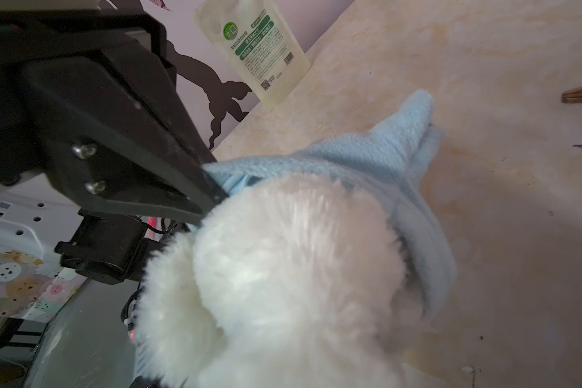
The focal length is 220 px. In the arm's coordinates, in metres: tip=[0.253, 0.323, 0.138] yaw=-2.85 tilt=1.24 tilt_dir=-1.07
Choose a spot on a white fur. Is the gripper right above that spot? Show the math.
White fur: at (288, 304)
Going straight down, the gripper lands at: (386, 347)
Offset right in the picture ≈ 0.021 m (measured parallel to the ground, though from here the point appears left of the landing spot)
Offset up in the picture ≈ -0.009 m (measured parallel to the ground, though from here the point appears above the landing spot)
Picture right, in the arm's axes = (cos(yaw), sin(yaw)) = (cos(-2.85), sin(-2.85)) = (-0.958, -0.287)
Picture up, in the arm's axes = (-sin(yaw), cos(yaw)) = (0.287, -0.958)
Move = offset right × picture right + offset up × picture up = 0.021 × (-0.958, -0.287) + (-0.009) × (0.287, -0.958) = (-0.023, 0.003) m
New position = tip + move = (0.253, 0.323) + (-0.023, 0.003) = (0.230, 0.326) m
Length of the move = √((-0.023)² + 0.003²) = 0.023 m
Lined up (within 0.02 m)? 0.023 ≥ 0.02, so no
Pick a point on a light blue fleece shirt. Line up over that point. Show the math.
Light blue fleece shirt: at (380, 160)
Going straight down, the gripper lands at: (386, 347)
Offset right in the picture ≈ 0.048 m (measured parallel to the ground, though from here the point appears left of the landing spot)
Offset up in the picture ≈ 0.056 m
Picture right, in the arm's axes = (cos(yaw), sin(yaw)) = (cos(-2.85), sin(-2.85)) = (-0.958, -0.287)
Picture up, in the arm's axes = (-sin(yaw), cos(yaw)) = (0.287, -0.958)
Move = offset right × picture right + offset up × picture up = 0.048 × (-0.958, -0.287) + 0.056 × (0.287, -0.958) = (-0.030, -0.067) m
New position = tip + move = (0.253, 0.323) + (-0.030, -0.067) = (0.223, 0.256) m
Length of the move = √((-0.030)² + (-0.067)²) = 0.073 m
Lined up to begin with (within 0.02 m)? 0.073 ≥ 0.02, so no
